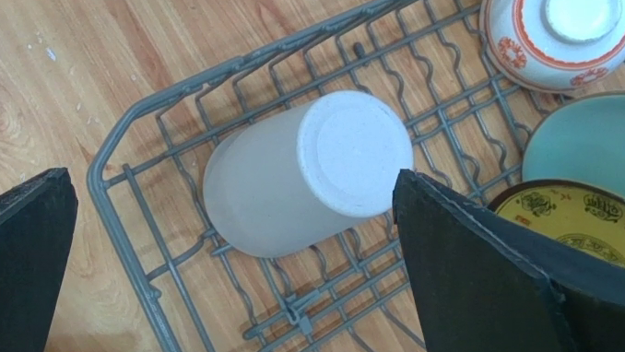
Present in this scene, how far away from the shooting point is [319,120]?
275mm

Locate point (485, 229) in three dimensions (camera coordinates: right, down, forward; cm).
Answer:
(2.9, 0.9, 10.8)

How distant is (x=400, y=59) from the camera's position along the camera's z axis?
18.01 inches

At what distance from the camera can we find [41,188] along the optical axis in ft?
0.40

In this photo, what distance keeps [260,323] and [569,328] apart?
328 mm

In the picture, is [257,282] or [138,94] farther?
[257,282]

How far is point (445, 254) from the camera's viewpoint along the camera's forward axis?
12.2 centimetres

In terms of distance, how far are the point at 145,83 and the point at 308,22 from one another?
129 millimetres

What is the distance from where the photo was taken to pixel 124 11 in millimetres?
374

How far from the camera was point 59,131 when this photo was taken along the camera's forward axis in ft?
1.16

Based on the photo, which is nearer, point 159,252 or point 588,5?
point 159,252

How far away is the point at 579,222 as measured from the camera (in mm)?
409

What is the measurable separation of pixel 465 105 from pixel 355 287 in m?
0.17

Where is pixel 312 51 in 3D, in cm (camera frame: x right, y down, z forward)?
(-0.1, -9.1, 42.9)

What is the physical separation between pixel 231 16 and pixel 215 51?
0.094 feet

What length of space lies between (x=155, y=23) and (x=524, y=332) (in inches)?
13.55

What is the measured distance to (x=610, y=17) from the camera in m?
0.42

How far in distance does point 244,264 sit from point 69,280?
0.11 m

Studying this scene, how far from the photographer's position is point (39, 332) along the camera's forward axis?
0.397 ft

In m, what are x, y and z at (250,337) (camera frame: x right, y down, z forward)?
(-0.041, 0.102, 0.388)

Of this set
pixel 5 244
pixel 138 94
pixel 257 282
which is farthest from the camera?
pixel 257 282

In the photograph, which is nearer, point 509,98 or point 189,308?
point 189,308

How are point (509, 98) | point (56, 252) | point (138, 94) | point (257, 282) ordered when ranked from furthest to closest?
1. point (509, 98)
2. point (257, 282)
3. point (138, 94)
4. point (56, 252)
